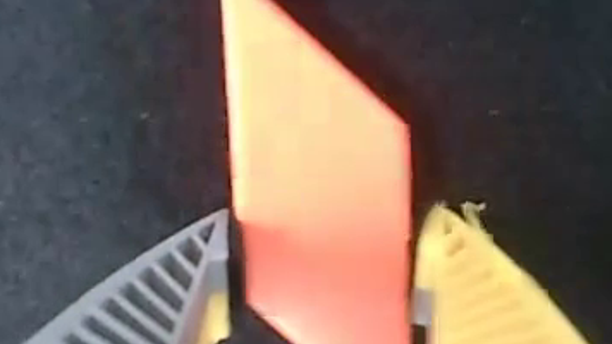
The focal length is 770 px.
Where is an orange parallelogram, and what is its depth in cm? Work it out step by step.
Pixel: (322, 153)
Opposite edges: (234, 206), (410, 195)
Span in pixels = √((410 − 234)² + (206 − 195)²) = 176 px
Real span ≈ 2.7 cm
Depth = focal length × real span / span in pixels = 770 × 2.7 / 176 = 11.8 cm
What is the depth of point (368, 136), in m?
0.117
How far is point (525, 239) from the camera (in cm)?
12.5
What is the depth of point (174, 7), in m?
0.120
